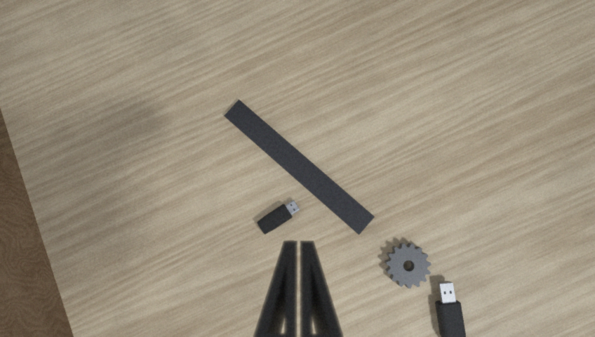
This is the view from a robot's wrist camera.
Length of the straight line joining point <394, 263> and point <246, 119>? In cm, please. 13.8
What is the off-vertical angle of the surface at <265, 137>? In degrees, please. 90
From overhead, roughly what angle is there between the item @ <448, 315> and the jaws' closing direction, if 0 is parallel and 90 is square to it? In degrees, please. 84
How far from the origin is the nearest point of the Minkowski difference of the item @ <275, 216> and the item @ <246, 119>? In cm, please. 1.1
